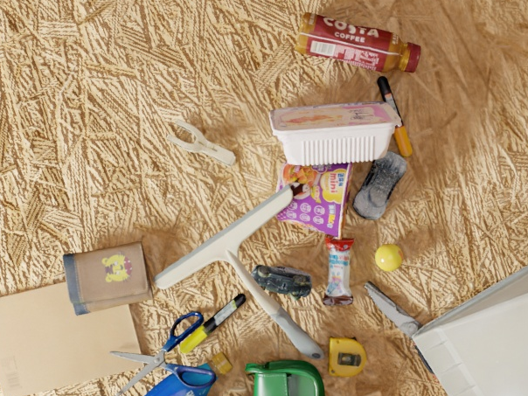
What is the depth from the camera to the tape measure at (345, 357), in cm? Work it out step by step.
Edge pixels: (347, 337), (347, 376)
Real size parallel to the image plane ≈ 5.7 cm
Apparent size = 376 − 337 = 39 px
Focal length ≈ 800 px
Distance from the camera = focal length × real size / apparent size = 800 × 5.7 / 39 = 116.9 cm
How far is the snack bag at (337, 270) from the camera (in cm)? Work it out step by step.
Edge pixels: (338, 238), (337, 305)
Real size parallel to the image plane ≈ 9.8 cm
Apparent size = √((338 − 337)² + (305 − 238)²) = 67 px
Distance from the camera = focal length × real size / apparent size = 800 × 9.8 / 67 = 117.0 cm
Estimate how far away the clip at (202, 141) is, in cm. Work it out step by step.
Edge pixels: (170, 120), (235, 162)
Real size parallel to the image plane ≈ 11.0 cm
Apparent size = √((235 − 170)² + (162 − 120)²) = 77 px
Distance from the camera = focal length × real size / apparent size = 800 × 11.0 / 77 = 114.3 cm
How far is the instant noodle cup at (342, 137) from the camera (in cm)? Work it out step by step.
Edge pixels: (272, 132), (400, 123)
Real size parallel to the image plane ≈ 17.8 cm
Apparent size = √((400 − 272)² + (132 − 123)²) = 128 px
Distance from the camera = focal length × real size / apparent size = 800 × 17.8 / 128 = 111.2 cm
